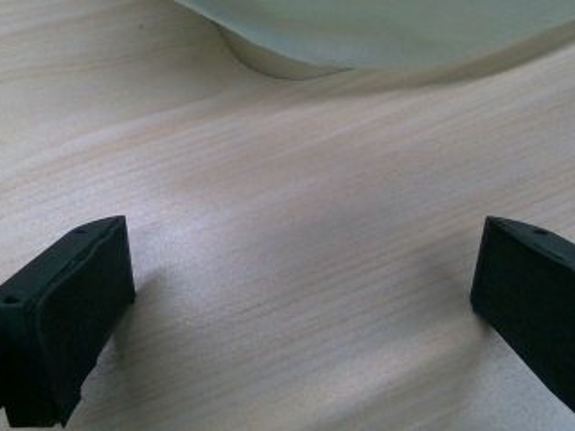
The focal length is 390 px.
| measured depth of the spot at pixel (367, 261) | 4.2 in. |
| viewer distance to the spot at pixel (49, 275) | 2.5 in. |
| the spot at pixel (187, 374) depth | 3.7 in. |
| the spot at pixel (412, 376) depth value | 3.7 in. |
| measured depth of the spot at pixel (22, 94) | 5.2 in. |
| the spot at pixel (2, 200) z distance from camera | 4.4 in. |
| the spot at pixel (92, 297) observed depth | 2.8 in. |
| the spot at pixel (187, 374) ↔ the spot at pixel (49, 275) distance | 1.8 in. |
